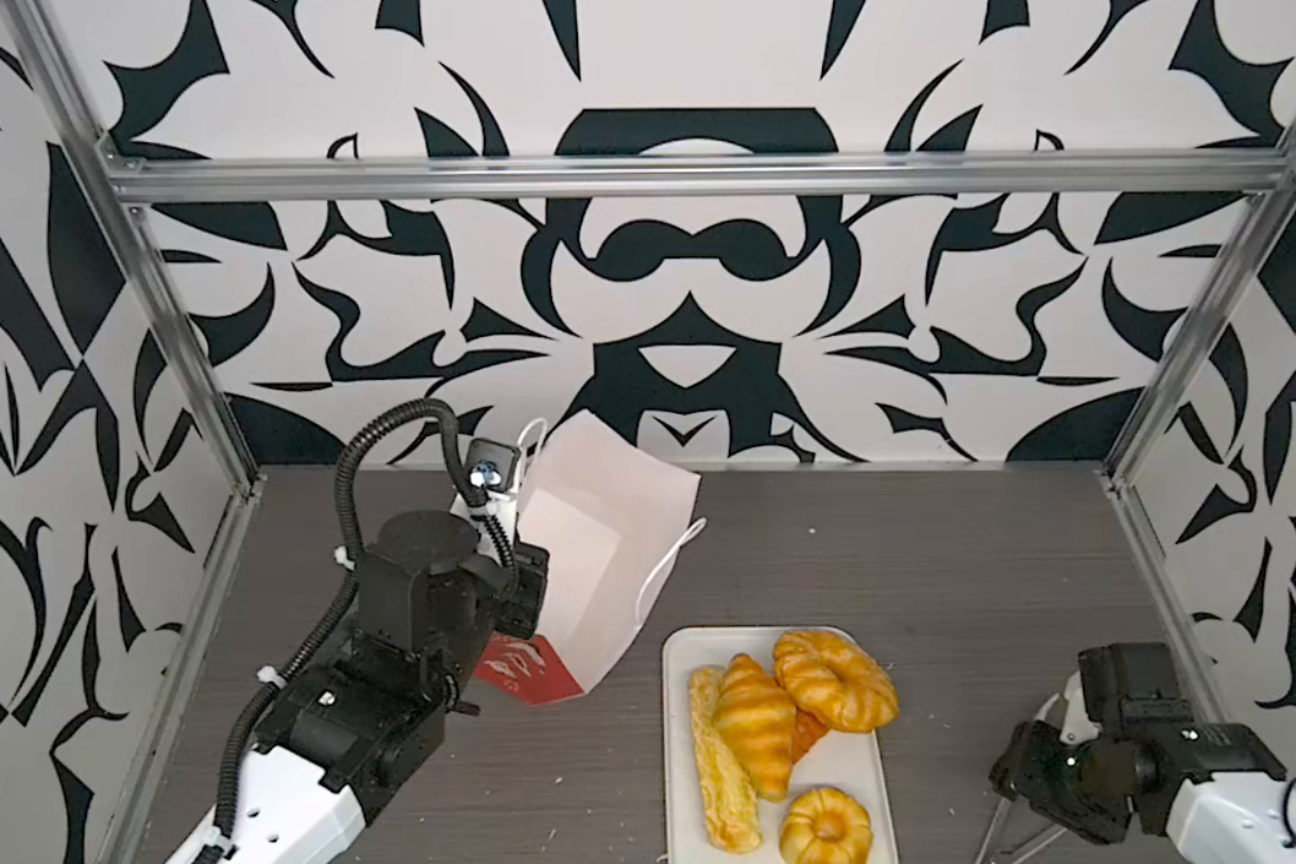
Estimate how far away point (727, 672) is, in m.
0.954
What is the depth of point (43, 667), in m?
0.878
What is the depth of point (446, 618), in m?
0.545
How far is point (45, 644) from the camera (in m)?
0.886
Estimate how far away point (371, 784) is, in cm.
51.0
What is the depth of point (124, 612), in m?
1.012
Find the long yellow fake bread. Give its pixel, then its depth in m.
(731, 821), 0.888 m
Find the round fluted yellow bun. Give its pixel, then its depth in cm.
(826, 833), 89.3 cm
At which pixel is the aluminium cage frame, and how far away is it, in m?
(146, 754), 1.029 m
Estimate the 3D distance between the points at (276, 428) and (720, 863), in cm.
79.7
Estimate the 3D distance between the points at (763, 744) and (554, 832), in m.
0.224
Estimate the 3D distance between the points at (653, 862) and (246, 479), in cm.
77.0
